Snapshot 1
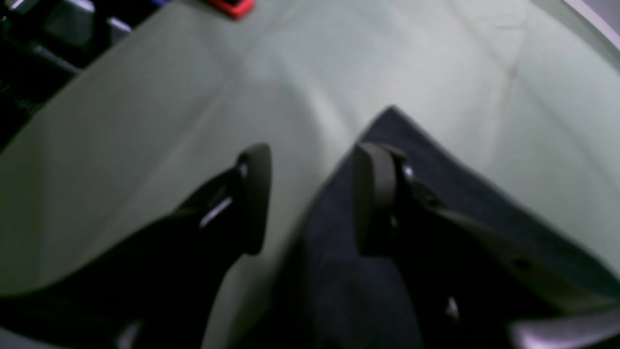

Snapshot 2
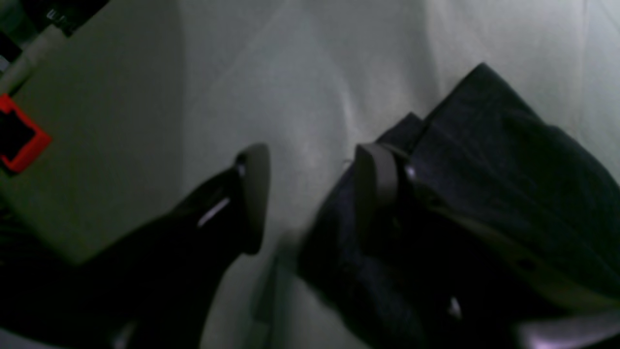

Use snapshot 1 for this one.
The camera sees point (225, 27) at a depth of 25.6 cm.
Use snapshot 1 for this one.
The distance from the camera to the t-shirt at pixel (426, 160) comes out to 23.4 cm.
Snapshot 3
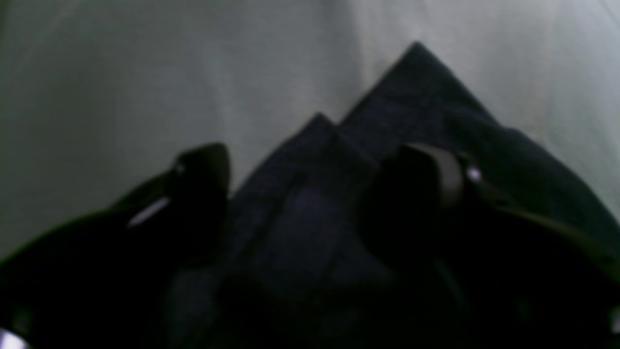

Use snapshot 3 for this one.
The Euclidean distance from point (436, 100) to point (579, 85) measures 11.8 cm.
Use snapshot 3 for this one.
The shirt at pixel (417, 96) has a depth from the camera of 12.7 cm.
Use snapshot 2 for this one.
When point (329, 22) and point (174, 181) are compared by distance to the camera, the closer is point (174, 181).
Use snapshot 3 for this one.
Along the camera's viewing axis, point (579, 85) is 16.5 cm out.
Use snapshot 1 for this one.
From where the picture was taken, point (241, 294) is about 17.3 cm away.
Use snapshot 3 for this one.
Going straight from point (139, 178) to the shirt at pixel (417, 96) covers 13.1 cm.
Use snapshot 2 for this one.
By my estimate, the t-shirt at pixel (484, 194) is 17.4 cm from the camera.
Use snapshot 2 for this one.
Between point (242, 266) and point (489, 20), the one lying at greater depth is point (489, 20).
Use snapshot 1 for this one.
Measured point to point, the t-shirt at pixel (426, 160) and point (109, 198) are 25.2 cm apart.
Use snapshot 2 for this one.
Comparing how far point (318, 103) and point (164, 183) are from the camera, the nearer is point (164, 183).
